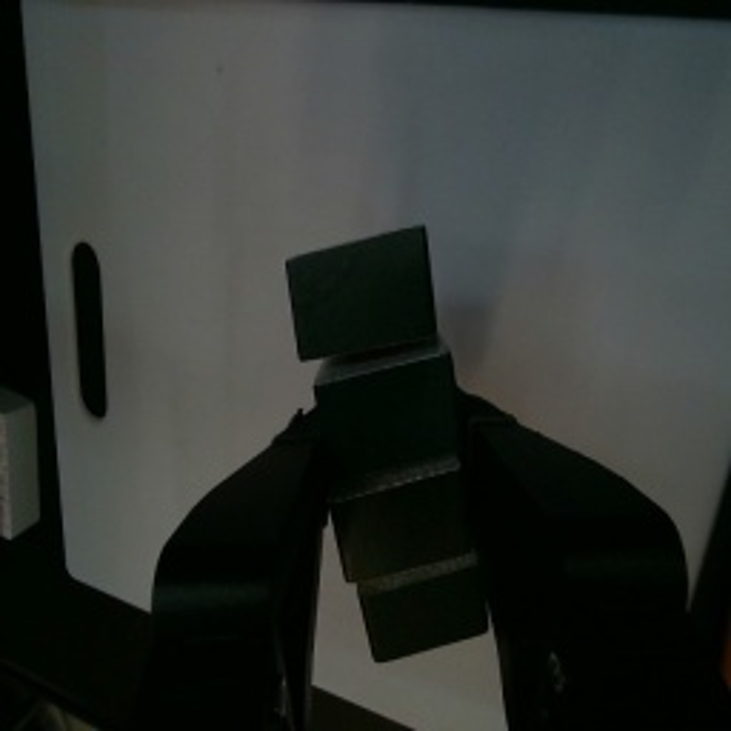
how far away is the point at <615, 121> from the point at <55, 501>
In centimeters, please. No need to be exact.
39 cm

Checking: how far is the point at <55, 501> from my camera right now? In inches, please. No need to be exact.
13 in

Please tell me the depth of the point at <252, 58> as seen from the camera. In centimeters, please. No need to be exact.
22 cm

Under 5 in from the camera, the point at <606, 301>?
No

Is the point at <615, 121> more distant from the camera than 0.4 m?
No

